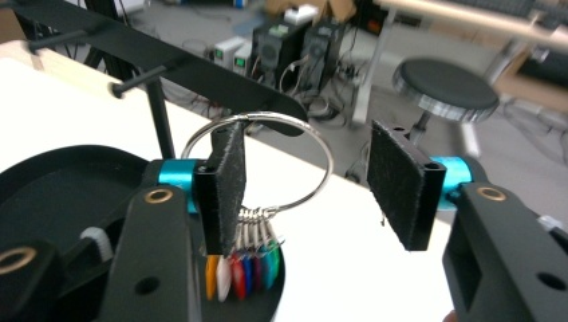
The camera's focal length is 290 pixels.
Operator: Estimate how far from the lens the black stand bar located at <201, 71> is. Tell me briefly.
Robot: That's 16.9 centimeters.
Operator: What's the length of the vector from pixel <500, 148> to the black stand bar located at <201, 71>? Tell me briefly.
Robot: roughly 181.5 centimeters
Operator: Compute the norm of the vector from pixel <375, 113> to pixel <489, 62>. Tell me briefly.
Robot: They're about 58.7 centimeters apart.
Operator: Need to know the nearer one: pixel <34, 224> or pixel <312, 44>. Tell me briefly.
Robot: The nearer one is pixel <34, 224>.
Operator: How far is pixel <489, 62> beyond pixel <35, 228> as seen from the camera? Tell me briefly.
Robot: My estimate is 115.5 centimeters.
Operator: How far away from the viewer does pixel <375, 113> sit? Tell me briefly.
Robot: Roughly 164.7 centimeters.
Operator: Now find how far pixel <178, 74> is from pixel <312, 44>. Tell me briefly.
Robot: Looks like 147.7 centimeters.
